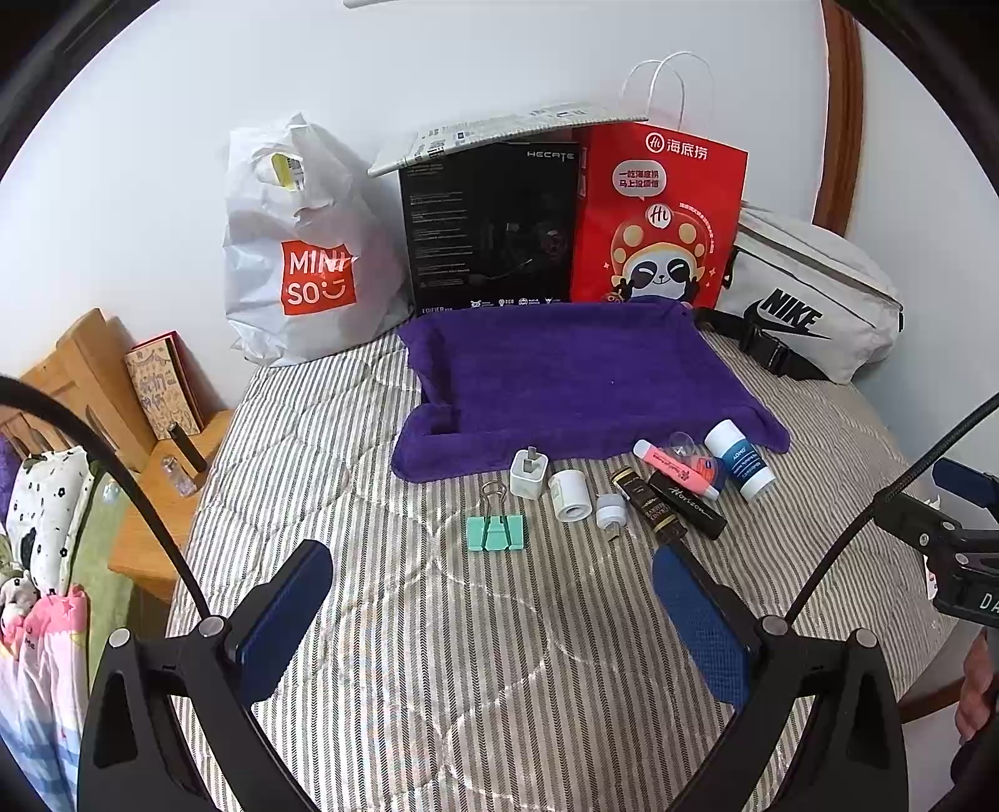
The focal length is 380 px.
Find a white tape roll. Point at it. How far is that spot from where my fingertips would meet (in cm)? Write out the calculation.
Where the fingertips would meet: pixel (492, 532), depth ≈ 13.1 cm
White tape roll: pixel (570, 495), depth ≈ 28.0 cm
Ahead = object depth - fingertip depth = 28.0 - 13.1 = 14.9 cm
Right of the fingertips ≈ 5.8 cm
Down from the fingertips ≈ 1.1 cm
Distance = √(ahead² + right² + down²) = √(14.9² + 5.8² + 1.1²) = 16.0 cm
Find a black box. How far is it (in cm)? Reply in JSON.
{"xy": [491, 215], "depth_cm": 40.2}
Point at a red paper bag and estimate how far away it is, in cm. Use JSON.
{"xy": [657, 218], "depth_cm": 39.7}
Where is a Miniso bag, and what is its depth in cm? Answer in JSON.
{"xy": [313, 275], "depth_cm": 35.2}
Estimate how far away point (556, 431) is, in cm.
30.8
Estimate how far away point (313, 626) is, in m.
0.232
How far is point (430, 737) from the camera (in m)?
0.181
